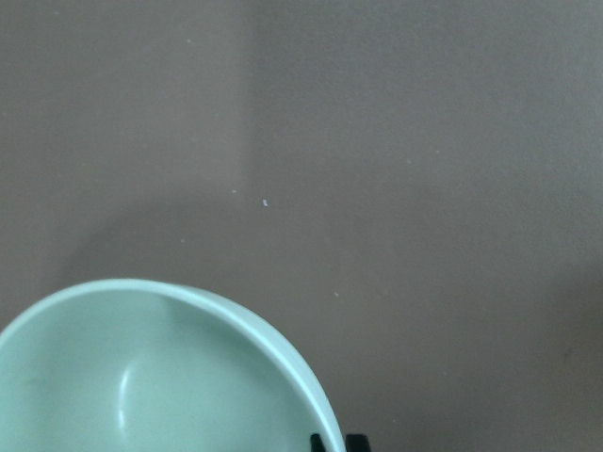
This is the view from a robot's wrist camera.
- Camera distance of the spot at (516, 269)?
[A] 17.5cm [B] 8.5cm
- [A] 17.5cm
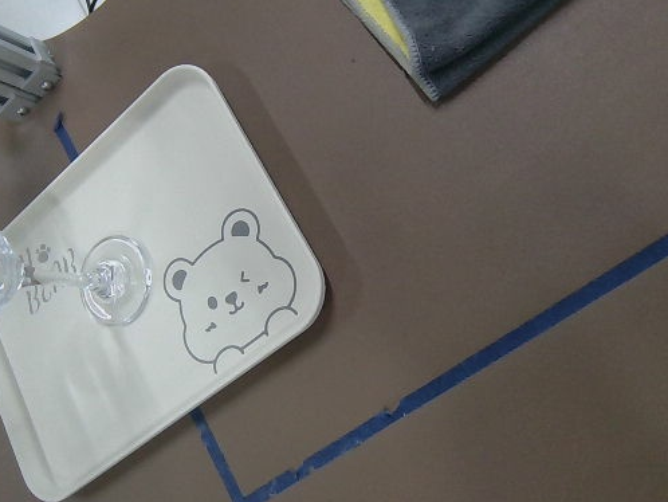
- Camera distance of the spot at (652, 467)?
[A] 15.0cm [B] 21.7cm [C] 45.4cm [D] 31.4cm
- [D] 31.4cm
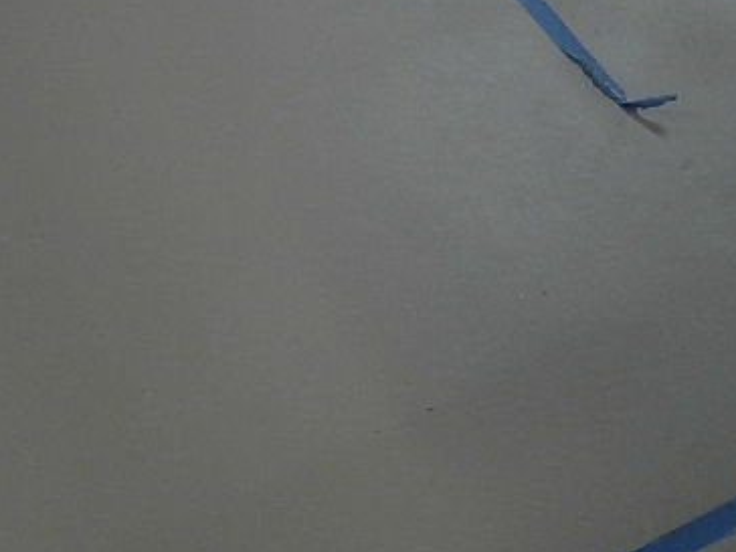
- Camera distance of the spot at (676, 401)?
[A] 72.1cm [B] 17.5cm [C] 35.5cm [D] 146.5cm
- [C] 35.5cm
